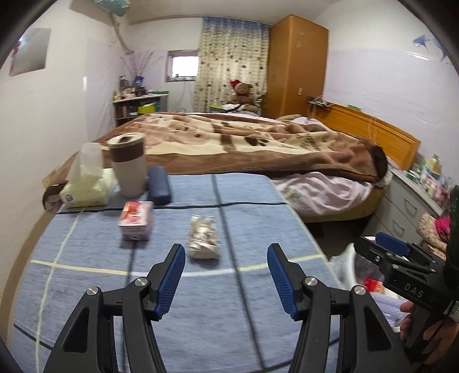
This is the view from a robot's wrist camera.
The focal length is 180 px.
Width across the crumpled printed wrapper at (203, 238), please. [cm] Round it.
4 cm
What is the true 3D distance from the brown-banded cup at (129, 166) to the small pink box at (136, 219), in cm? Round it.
13 cm
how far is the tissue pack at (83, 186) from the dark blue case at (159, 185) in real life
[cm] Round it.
19 cm
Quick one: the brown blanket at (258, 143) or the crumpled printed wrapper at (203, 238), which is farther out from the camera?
the brown blanket
